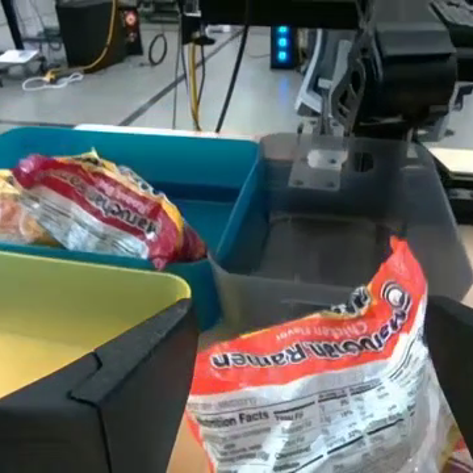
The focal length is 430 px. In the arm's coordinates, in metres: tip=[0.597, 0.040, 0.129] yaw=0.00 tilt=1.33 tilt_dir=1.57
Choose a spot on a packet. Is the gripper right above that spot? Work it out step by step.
Packet: at (310, 368)
Going straight down, the gripper lands at: (303, 449)
Gap right in the picture ≈ 0.003 m
Gap up in the picture ≈ 0.023 m
Picture right, in the arm's axes = (cos(yaw), sin(yaw)) = (cos(0.00), sin(0.00)) = (1.000, 0.000)
Picture up, in the arm's axes = (-sin(yaw), cos(yaw)) = (0.000, 1.000)
Move = gap right × picture right + gap up × picture up = 0.003 × (1.000, 0.000) + 0.023 × (0.000, 1.000) = (0.003, 0.023) m
Goal = tip + move = (0.597, 0.040) + (0.003, 0.023) = (0.600, 0.063) m
Distance to move = √(0.003² + 0.023²) = 0.023 m
Lined up (within 0.02 m)? 0.023 ≥ 0.02, so no
